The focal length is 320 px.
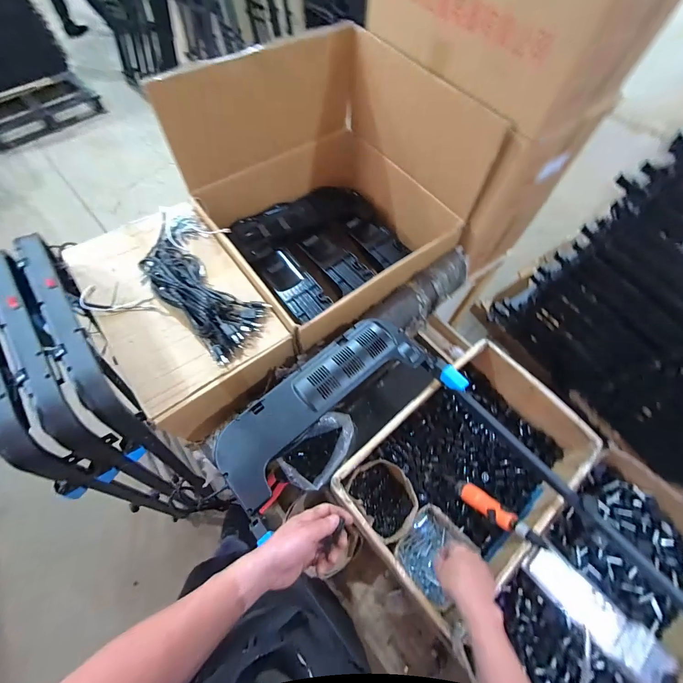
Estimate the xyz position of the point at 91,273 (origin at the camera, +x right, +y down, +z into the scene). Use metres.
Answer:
(-0.619, -0.167, 0.797)

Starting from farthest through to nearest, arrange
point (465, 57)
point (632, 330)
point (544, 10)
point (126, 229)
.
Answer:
point (632, 330) > point (126, 229) > point (465, 57) > point (544, 10)

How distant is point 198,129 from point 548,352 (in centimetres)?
171.7

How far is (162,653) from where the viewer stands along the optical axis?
364 mm

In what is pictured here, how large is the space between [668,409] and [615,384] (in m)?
0.172

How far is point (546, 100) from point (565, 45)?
0.255 ft

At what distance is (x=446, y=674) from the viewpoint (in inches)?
27.06

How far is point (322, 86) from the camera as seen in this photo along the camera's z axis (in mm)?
920

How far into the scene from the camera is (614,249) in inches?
47.11

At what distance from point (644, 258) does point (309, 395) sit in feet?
4.210

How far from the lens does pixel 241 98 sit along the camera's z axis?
2.846 feet

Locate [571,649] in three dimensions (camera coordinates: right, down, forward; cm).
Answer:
(45.5, 60.8, 63.6)

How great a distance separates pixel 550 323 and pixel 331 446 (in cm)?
131.9

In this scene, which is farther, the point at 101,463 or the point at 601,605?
the point at 601,605

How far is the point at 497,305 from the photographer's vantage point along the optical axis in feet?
5.785

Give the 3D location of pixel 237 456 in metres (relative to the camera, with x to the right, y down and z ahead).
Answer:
(-0.203, 0.224, 0.630)

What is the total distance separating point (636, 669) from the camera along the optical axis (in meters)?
0.589

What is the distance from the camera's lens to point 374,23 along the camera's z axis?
31.64 inches

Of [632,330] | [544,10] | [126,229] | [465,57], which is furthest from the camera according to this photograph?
[632,330]

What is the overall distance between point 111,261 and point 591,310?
173.0 cm

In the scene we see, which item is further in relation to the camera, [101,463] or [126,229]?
[126,229]

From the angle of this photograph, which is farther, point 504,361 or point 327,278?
point 327,278

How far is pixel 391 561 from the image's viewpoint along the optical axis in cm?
60.5
